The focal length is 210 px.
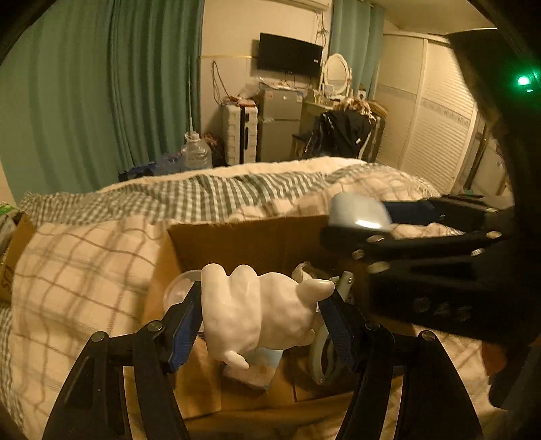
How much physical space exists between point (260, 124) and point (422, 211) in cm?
189.0

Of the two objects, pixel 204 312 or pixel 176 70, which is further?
pixel 176 70

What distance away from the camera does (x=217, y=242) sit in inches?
8.69

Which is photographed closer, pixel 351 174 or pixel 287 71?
pixel 351 174

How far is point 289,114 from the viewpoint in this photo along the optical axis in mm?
1751

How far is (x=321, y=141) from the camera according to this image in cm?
128.4

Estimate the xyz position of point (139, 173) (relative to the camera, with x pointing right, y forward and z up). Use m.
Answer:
(-1.216, 1.746, 0.573)

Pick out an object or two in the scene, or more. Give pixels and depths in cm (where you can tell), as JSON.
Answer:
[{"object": "blue case", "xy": [358, 213]}, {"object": "white figurine", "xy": [256, 311], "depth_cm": 9.5}, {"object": "open cardboard box", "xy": [250, 240], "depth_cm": 22.6}]

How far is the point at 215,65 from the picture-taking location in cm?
151.5

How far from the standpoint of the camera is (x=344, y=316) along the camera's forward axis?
0.248ft

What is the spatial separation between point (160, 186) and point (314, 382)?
0.44 m

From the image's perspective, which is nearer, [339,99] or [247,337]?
[247,337]

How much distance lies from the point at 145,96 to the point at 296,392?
7.608 ft

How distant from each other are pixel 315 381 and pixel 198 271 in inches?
6.66

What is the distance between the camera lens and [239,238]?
222 mm

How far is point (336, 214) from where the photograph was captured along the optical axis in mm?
126

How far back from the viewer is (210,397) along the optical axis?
5.88 inches

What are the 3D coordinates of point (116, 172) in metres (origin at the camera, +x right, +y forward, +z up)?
(-1.451, 1.638, 0.586)
